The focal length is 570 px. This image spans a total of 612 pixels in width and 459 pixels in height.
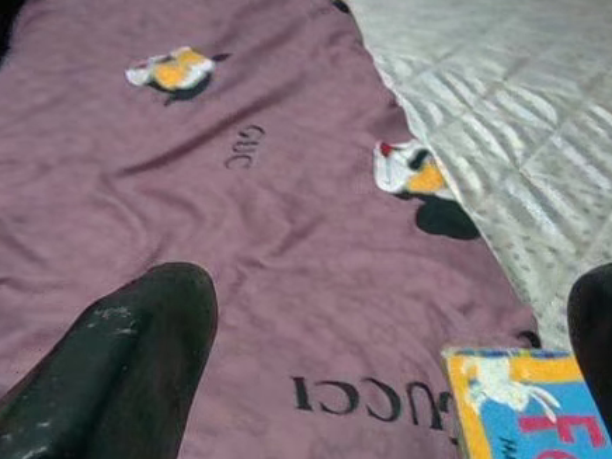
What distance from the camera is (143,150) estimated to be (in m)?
0.51

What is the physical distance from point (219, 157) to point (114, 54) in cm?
27.0

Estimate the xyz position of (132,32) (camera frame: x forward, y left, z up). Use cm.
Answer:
(72.1, 20.7, 23.6)

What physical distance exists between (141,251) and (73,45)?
41.3 centimetres

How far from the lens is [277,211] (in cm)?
42.3

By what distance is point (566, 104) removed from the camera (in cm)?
61.1

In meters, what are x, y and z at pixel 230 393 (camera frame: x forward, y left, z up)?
(0.246, 0.032, -0.071)

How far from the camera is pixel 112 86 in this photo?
0.61 metres

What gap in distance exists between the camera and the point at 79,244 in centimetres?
40.7

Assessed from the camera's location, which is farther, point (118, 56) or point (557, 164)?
point (118, 56)

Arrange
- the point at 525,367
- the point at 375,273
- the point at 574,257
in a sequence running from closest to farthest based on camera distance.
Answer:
the point at 525,367 → the point at 375,273 → the point at 574,257

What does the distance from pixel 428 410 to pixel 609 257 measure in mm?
237

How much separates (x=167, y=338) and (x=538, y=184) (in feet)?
1.53

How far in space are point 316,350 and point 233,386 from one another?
0.157ft

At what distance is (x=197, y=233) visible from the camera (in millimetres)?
411

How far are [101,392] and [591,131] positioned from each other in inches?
23.62

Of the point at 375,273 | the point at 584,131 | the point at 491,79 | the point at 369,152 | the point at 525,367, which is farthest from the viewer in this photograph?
the point at 491,79

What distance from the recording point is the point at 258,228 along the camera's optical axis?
408mm

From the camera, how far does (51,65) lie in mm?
664

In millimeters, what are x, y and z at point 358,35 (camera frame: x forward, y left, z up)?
(741, -68, 248)

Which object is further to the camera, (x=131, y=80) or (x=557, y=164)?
(x=131, y=80)

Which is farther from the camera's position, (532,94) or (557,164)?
(532,94)

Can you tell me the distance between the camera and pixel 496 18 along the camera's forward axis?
0.84 metres
